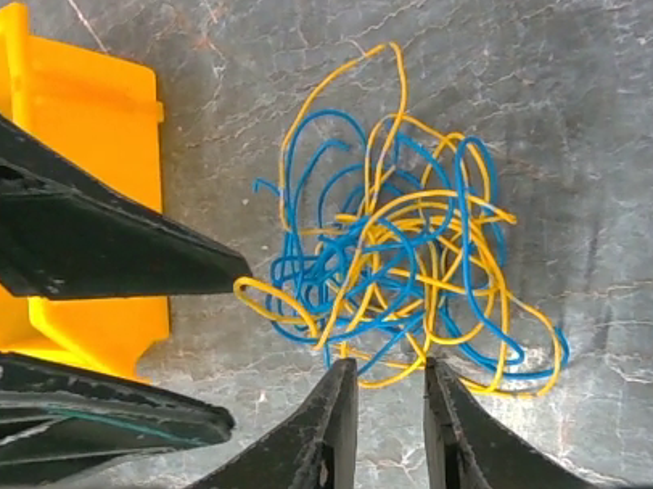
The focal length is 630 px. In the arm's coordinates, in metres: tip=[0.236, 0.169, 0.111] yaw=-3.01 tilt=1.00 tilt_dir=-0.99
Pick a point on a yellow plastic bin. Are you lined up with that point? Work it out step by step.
Yellow plastic bin: at (90, 105)
Spot straight below the gripper: (538, 343)
Gap right in the picture ≈ -0.202 m
Gap up in the picture ≈ 0.110 m
Picture right, in the arm's axes = (cos(yaw), sin(yaw)) = (cos(-3.01), sin(-3.01)) = (-0.991, -0.131)
Picture up, in the arm's axes = (-sin(yaw), cos(yaw)) = (0.131, -0.991)
Move = gap right × picture right + gap up × picture up = -0.202 × (-0.991, -0.131) + 0.110 × (0.131, -0.991) = (0.215, -0.083) m
Goal = tip + move = (0.236, 0.169) + (0.215, -0.083) = (0.451, 0.086) m
Distance to move = √(0.215² + (-0.083)²) = 0.230 m
Lined up (within 0.02 m)? 0.230 ≥ 0.02, so no
